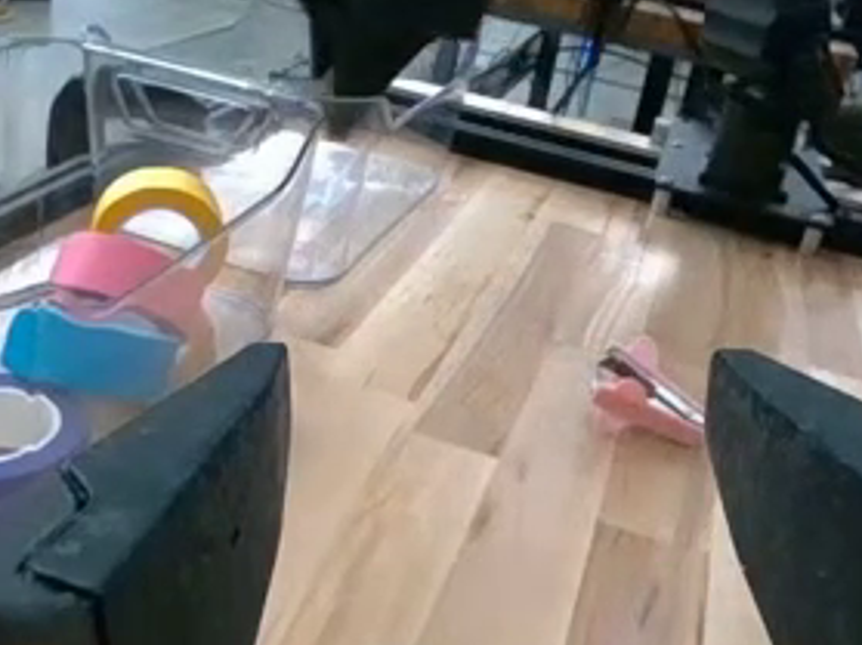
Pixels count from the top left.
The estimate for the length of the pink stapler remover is 54 mm.
